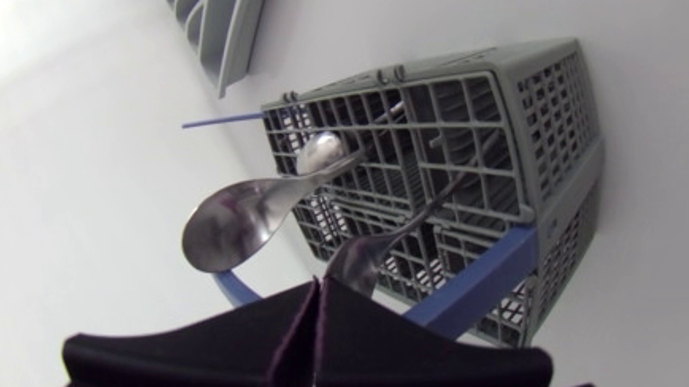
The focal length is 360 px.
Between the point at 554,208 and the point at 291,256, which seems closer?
the point at 554,208

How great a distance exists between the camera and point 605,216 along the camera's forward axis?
0.674ft

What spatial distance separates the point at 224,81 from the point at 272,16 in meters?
0.141

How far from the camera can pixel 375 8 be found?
0.291 meters

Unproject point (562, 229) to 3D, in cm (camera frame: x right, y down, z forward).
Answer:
(10.2, 1.7, 14.6)

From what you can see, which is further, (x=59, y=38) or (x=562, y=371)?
(x=59, y=38)

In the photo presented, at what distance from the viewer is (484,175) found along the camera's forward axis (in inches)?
5.33

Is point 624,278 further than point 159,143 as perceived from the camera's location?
No

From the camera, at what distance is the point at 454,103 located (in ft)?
0.459

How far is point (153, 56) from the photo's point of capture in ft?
2.559

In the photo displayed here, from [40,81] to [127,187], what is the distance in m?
0.407

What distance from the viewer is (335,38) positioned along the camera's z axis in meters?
0.352

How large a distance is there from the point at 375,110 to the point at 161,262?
2.126 feet

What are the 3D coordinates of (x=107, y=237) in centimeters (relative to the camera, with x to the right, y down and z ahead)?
(-49.7, 9.2, 63.4)

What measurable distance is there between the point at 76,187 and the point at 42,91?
296 millimetres

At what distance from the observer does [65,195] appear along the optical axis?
61.4cm

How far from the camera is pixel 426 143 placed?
0.519 ft

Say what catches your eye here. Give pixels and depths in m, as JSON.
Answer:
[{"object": "basket", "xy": [505, 124], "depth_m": 0.117}]
